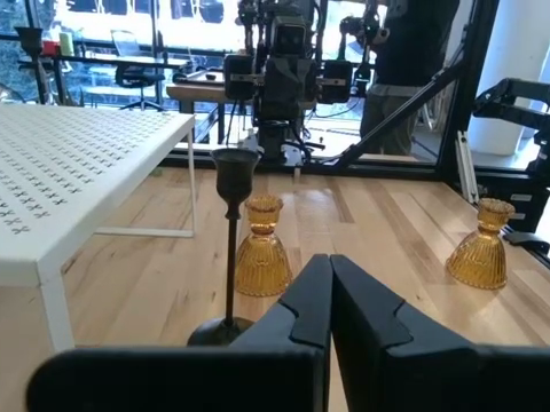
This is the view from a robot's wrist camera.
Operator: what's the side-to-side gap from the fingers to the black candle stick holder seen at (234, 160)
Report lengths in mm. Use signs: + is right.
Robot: -51
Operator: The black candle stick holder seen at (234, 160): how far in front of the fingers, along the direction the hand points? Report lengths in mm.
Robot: 137
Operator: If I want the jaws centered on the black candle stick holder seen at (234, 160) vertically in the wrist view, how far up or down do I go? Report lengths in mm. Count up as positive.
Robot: +4
